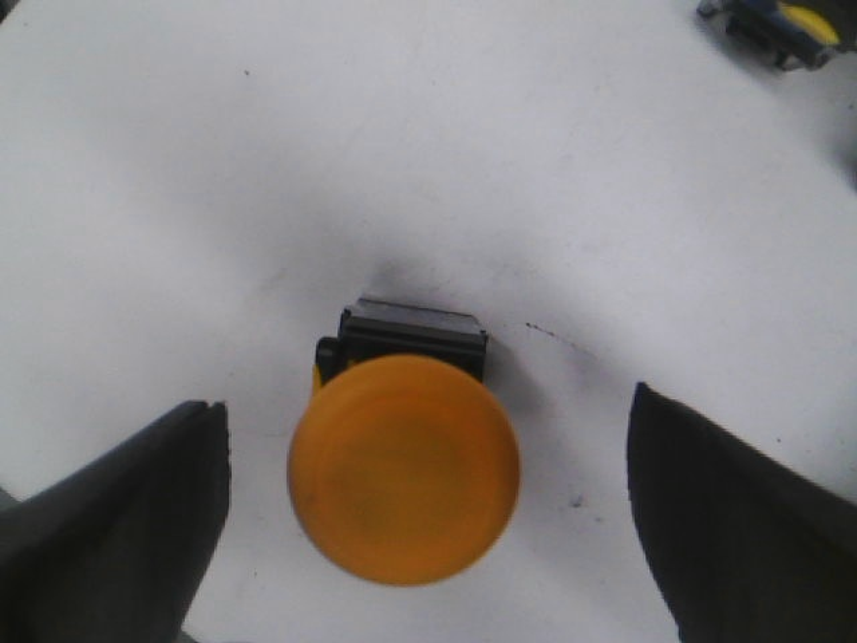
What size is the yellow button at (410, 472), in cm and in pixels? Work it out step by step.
Actual size ≈ 3.8 cm
Endpoints: (302, 419), (507, 521)
Size in the image = √((507 - 302)² + (521 - 419)²) = 229 px
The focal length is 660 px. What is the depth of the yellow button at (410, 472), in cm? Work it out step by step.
Depth = focal length × actual size / size in the image = 660 × 3.8 / 229 = 11.0 cm
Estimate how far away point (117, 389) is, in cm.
18.1
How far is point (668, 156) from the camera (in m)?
0.175
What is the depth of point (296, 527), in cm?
18.8
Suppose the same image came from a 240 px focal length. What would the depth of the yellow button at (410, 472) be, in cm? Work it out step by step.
Depth = focal length × actual size / size in the image = 240 × 3.8 / 229 = 4.0 cm
